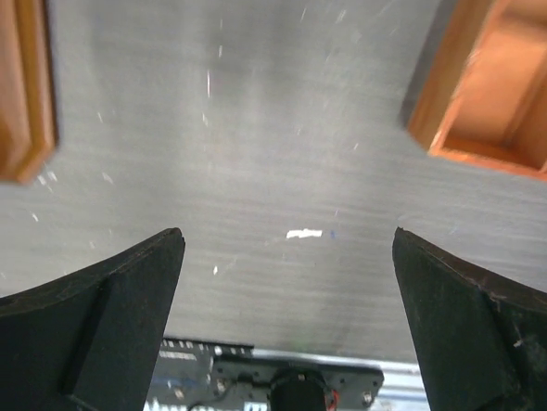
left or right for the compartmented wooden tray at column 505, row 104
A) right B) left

A) right

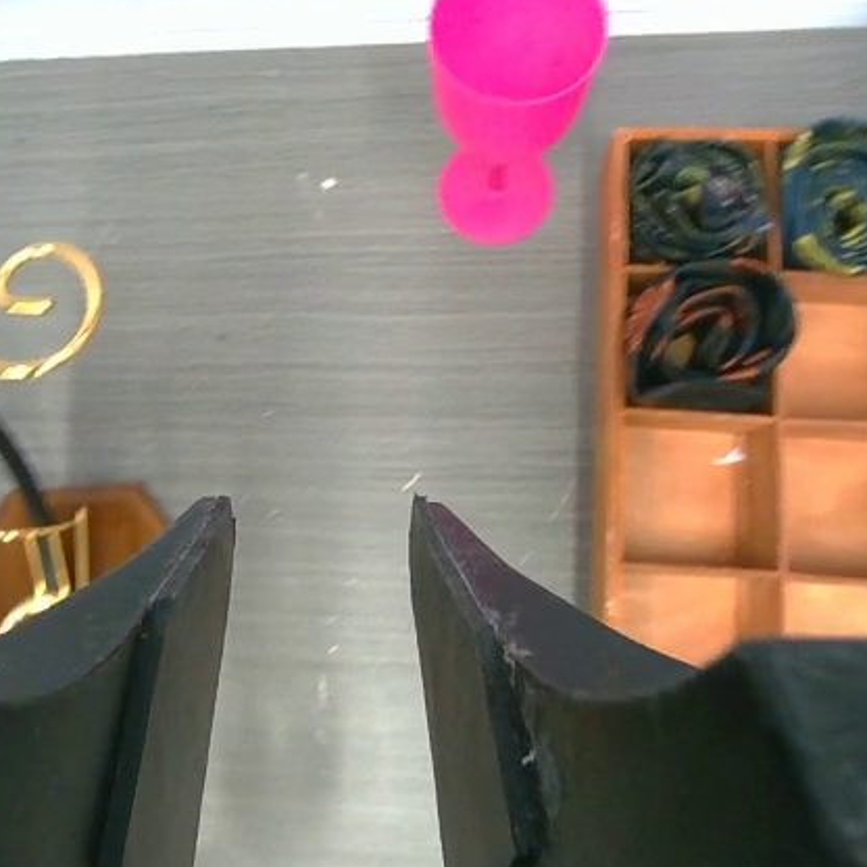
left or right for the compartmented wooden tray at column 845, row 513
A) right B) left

A) right

